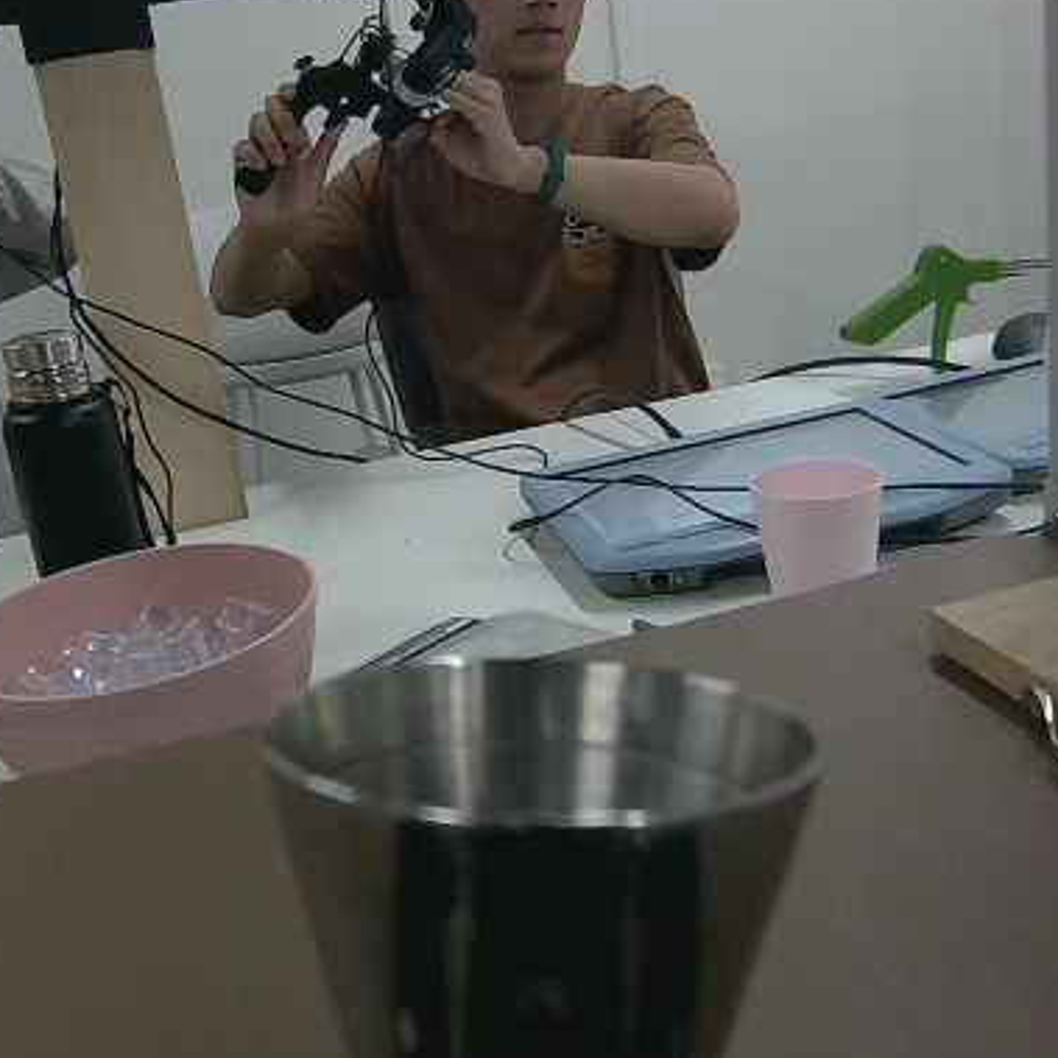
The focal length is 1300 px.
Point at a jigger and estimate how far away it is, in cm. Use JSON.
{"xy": [537, 850], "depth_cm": 17.8}
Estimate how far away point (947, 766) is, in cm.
42.8
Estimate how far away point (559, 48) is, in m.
1.527
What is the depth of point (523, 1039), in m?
0.186
